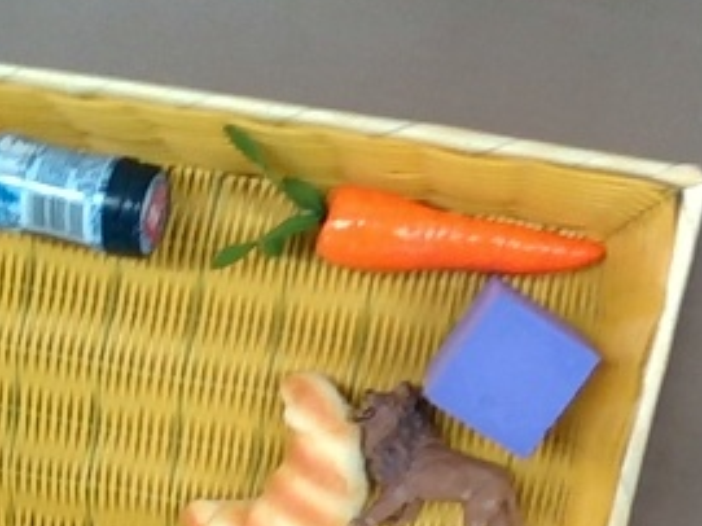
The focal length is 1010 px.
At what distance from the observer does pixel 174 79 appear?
1.796 feet

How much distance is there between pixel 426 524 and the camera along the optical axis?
54.0cm

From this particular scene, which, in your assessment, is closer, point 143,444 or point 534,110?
point 534,110

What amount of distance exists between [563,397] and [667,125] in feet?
0.511

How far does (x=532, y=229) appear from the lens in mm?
508

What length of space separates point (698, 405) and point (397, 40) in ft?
0.818

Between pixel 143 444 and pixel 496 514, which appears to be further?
pixel 143 444

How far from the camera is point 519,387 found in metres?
0.471

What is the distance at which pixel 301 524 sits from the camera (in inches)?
20.51

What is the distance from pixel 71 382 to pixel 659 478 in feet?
1.067

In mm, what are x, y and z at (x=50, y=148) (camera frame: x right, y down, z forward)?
(-143, -53, 517)

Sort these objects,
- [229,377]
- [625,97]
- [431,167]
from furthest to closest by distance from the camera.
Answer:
[229,377] > [625,97] > [431,167]

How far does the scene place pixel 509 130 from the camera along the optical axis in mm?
525

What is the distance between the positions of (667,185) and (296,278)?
0.652 feet

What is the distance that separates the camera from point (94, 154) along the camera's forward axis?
0.523m

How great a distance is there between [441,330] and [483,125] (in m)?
0.109

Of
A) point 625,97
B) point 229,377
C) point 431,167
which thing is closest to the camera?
point 431,167

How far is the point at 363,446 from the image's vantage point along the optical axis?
0.522 metres

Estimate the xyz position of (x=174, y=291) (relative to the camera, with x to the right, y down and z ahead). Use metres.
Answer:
(-0.092, 0.016, 0.552)

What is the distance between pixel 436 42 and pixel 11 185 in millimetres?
218

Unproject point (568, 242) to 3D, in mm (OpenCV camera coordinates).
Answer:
(111, -11, 505)

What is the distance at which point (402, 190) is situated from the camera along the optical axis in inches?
20.25
